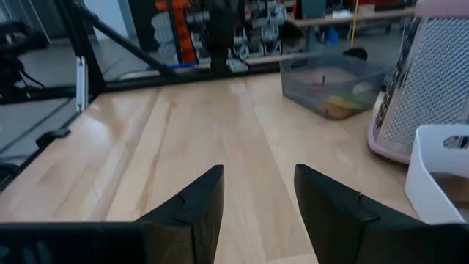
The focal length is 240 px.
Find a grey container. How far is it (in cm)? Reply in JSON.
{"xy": [331, 83], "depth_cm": 42.7}
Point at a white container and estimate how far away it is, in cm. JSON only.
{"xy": [435, 158], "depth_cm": 28.3}
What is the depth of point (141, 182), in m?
0.35
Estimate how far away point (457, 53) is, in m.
0.25
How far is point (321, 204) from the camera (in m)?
0.08
